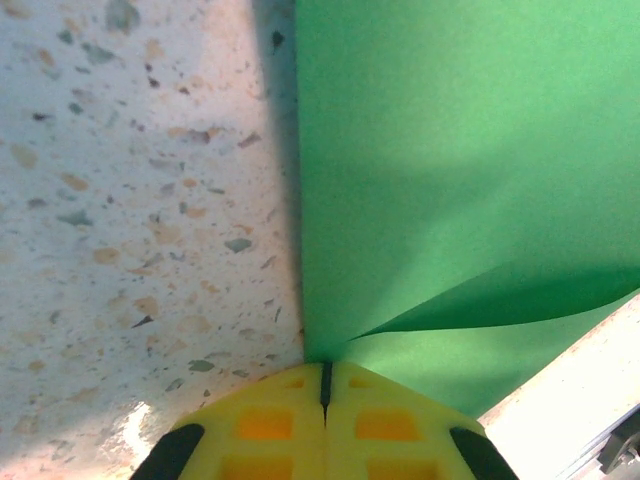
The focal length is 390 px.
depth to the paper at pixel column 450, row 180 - 7.6 cm
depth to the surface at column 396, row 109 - 6.2 cm
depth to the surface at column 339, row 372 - 8.2 cm
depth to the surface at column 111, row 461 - 7.6 cm
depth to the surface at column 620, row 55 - 7.7 cm
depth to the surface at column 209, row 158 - 5.6 cm
